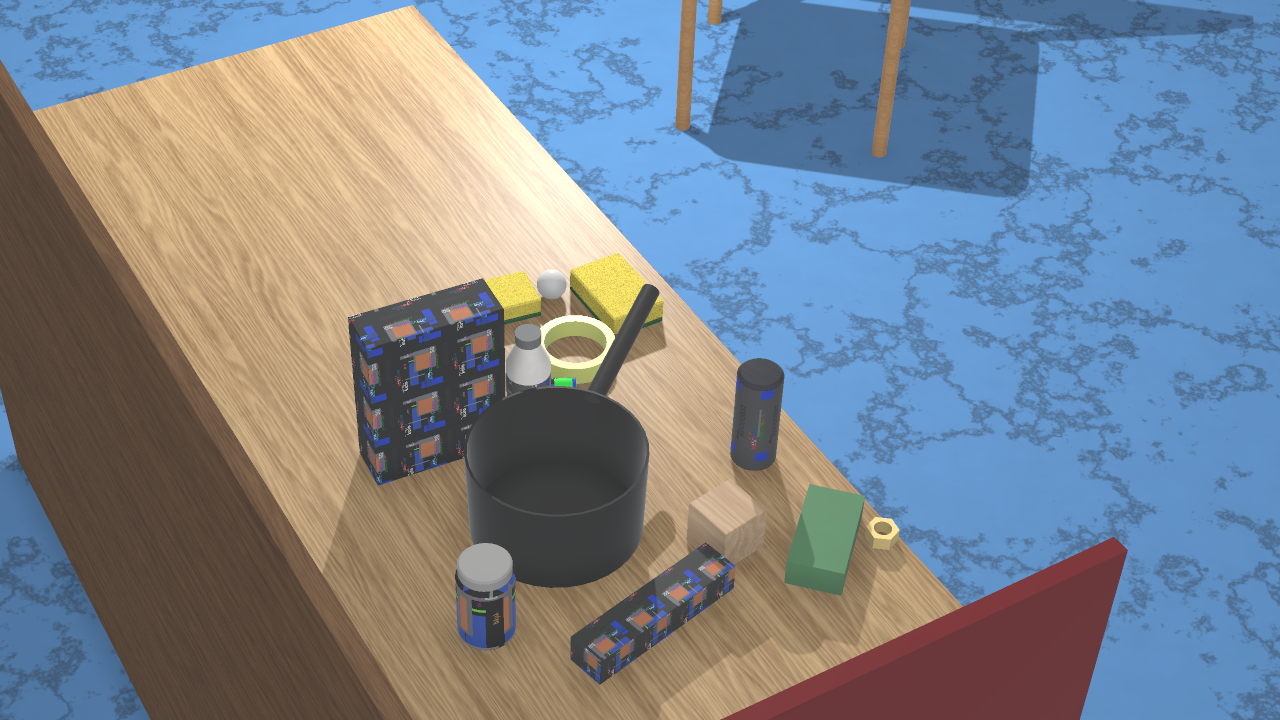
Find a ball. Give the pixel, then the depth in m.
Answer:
(551, 284), 2.514 m

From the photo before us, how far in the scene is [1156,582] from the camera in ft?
10.04

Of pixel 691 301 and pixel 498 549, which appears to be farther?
pixel 691 301

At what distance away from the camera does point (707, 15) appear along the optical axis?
165.03 inches

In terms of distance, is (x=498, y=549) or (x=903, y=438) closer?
(x=498, y=549)

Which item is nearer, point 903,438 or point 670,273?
point 903,438

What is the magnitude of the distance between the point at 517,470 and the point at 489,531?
6.14 inches

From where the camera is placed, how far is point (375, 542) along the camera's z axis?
7.306 feet

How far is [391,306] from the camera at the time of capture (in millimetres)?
2203

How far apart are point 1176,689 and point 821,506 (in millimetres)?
934

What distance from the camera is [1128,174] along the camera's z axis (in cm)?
382.7

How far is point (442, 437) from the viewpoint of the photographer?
228.9 cm

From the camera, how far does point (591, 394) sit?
2247mm

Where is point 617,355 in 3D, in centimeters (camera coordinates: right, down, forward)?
(-2.5, -0.5, 228.1)

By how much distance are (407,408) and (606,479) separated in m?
0.24

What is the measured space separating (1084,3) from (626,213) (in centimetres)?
122.4

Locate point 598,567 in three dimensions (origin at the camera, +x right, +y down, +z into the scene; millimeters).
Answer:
(-45, 224, 2182)

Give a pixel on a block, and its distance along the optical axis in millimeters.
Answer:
[824, 539], 2203 millimeters

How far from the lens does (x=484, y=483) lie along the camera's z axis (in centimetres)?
228.0
